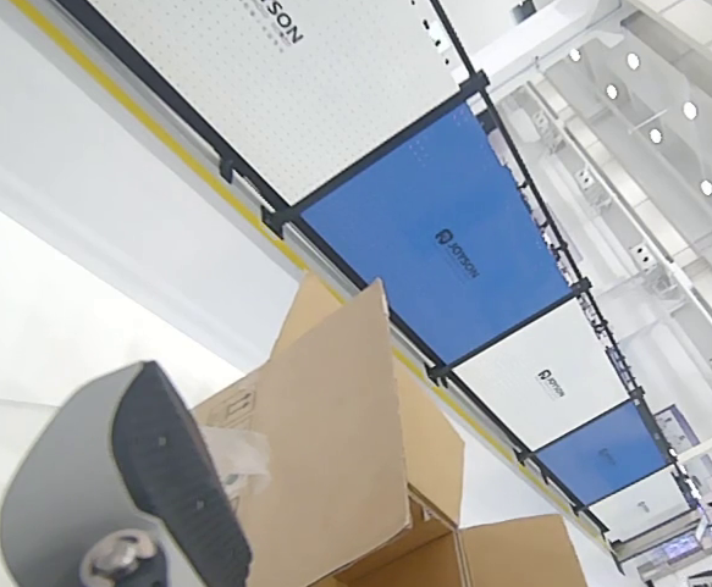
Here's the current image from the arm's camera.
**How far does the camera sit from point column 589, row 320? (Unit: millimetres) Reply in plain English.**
Around 3614 mm.

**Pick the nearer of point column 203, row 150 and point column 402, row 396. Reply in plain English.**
Point column 402, row 396 is closer.

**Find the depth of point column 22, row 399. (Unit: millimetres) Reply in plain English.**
Roughly 486 mm from the viewpoint.

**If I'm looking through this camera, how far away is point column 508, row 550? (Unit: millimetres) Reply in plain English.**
The depth is 576 mm.

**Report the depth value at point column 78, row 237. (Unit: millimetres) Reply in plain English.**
Point column 78, row 237 sits about 1699 mm away.

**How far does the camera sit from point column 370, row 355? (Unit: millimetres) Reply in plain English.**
Somewhere near 388 mm.

